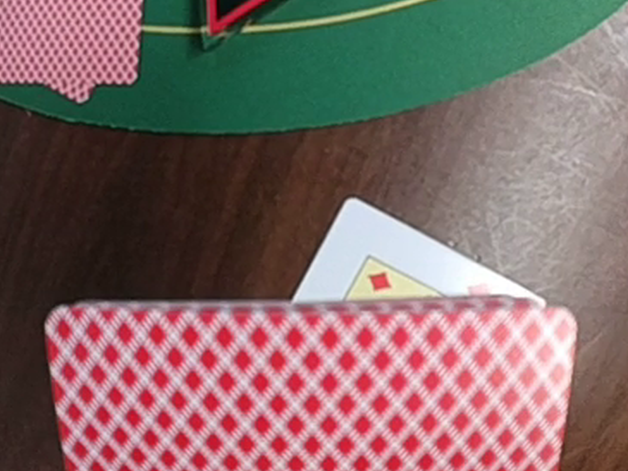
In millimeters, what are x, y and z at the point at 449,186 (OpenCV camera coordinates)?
(48, -17, 202)

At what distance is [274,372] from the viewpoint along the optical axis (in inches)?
2.46

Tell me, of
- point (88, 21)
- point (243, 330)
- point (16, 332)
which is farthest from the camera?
point (16, 332)

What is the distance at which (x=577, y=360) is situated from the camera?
0.215 meters

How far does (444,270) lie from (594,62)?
9.7 centimetres

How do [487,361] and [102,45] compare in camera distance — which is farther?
[102,45]

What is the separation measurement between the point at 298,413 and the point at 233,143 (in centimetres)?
14.7

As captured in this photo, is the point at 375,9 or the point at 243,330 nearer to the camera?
the point at 243,330

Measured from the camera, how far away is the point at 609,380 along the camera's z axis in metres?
0.218

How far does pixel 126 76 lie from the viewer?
190 millimetres

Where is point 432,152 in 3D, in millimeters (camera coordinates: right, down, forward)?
(42, -29, 199)

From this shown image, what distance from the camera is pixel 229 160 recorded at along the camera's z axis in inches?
7.82

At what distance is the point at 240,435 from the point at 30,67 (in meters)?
0.178

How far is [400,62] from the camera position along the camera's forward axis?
19.1 cm

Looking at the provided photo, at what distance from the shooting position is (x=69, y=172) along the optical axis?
19.9cm

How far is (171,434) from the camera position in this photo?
64mm

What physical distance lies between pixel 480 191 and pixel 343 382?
154 mm

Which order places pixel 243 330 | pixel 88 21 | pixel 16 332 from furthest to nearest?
pixel 16 332
pixel 88 21
pixel 243 330

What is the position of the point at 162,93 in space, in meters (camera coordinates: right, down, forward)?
(-0.053, -0.049, 0.192)

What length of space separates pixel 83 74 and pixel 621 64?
7.91 inches

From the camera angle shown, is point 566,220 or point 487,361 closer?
point 487,361

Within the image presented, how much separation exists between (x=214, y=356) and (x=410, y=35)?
0.158 m

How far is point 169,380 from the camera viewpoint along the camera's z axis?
63 millimetres
